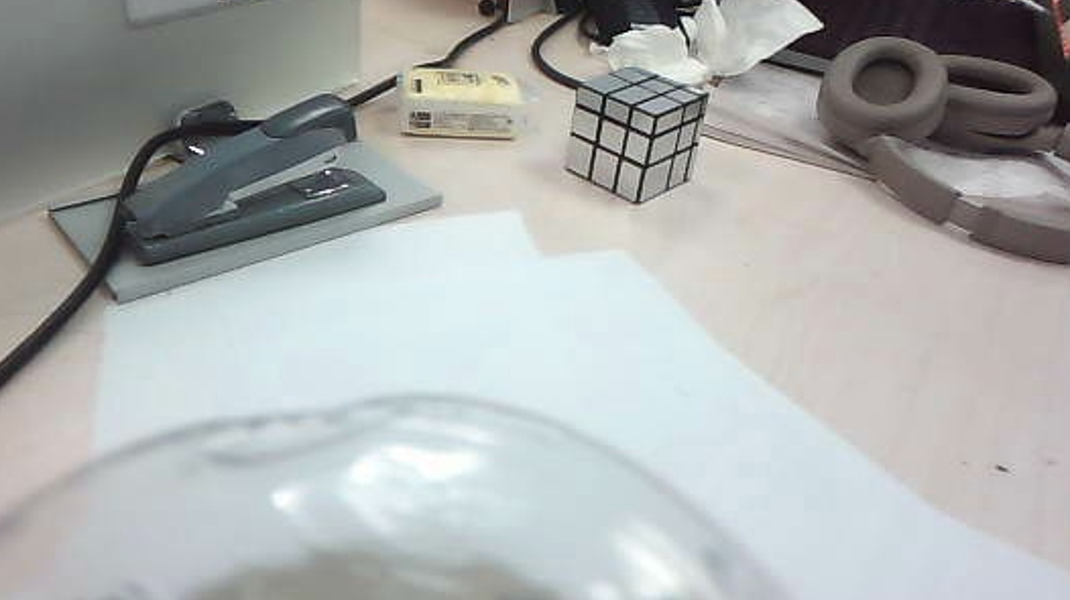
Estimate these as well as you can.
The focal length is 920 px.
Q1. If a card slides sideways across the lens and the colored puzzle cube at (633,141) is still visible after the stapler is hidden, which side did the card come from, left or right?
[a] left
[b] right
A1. [a]

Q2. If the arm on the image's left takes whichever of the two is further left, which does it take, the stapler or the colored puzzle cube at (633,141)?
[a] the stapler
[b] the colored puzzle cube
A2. [a]

